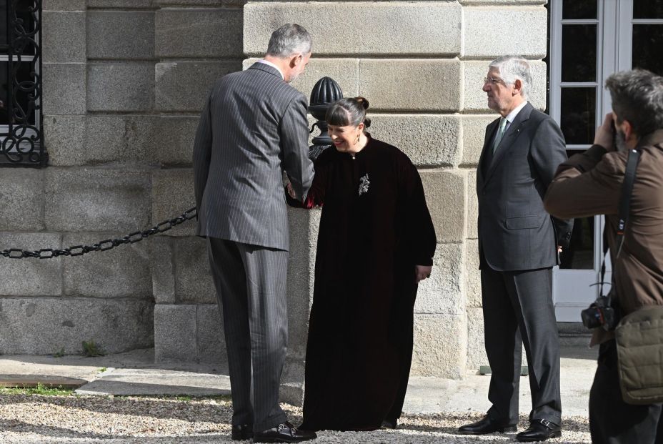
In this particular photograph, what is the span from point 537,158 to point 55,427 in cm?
289

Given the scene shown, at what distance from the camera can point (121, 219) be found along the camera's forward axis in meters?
13.9

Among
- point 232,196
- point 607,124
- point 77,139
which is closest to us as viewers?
point 607,124

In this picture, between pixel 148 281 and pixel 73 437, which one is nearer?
pixel 73 437

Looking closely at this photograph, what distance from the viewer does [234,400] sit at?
9.22 metres

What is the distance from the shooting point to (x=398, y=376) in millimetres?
9945

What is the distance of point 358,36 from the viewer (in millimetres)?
11680

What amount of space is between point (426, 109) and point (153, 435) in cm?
298

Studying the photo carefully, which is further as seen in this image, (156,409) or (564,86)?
(564,86)

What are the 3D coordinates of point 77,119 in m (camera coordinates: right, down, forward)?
(-1.82, -0.74, 13.87)

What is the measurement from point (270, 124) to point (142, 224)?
509 cm

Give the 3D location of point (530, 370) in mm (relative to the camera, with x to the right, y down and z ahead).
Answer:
(976, 729, 9508)

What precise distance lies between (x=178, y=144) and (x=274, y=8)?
1.96 m

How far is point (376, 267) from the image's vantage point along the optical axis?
32.2 feet

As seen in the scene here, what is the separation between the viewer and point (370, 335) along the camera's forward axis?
9.89 metres

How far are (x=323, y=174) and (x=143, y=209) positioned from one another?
4.16 m

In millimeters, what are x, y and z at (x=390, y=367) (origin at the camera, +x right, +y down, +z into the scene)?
(302, 743, 9937)

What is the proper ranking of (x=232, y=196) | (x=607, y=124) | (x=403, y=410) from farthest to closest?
(x=403, y=410) → (x=232, y=196) → (x=607, y=124)

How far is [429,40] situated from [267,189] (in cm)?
297

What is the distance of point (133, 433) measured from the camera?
9.99 m

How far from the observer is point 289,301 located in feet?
37.9

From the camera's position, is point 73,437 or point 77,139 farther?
point 77,139

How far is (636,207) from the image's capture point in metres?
6.17
